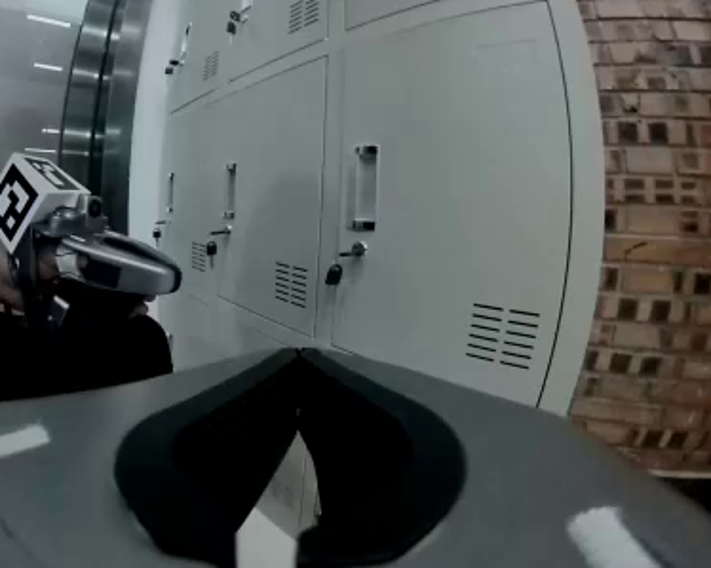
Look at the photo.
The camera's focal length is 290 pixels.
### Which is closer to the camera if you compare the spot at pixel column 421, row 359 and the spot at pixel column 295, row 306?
The spot at pixel column 421, row 359.

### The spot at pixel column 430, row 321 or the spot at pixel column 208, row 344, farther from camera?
The spot at pixel column 208, row 344.

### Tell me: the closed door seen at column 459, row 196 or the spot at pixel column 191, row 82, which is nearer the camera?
The closed door seen at column 459, row 196.

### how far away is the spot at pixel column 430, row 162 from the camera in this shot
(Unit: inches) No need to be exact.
Around 12 inches.

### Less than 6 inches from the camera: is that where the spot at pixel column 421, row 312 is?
No.

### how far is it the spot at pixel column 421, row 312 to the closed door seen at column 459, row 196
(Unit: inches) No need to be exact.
Around 5 inches.

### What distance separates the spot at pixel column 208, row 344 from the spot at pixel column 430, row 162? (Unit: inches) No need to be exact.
Around 23 inches.

